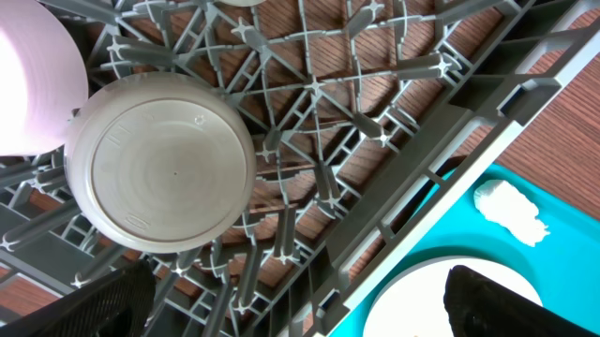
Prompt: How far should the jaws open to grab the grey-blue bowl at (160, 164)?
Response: 10.1 cm

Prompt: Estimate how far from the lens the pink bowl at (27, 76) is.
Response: 18.8 cm

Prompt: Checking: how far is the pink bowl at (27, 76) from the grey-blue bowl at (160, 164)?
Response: 10.9 cm

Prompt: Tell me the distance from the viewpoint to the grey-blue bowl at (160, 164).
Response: 17.0 cm

